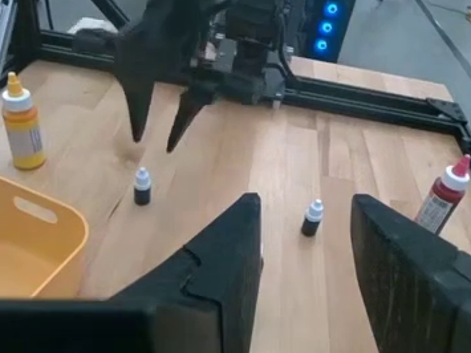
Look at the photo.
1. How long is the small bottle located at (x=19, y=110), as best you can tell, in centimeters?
Around 11 cm
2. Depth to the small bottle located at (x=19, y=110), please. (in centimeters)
Around 46 cm
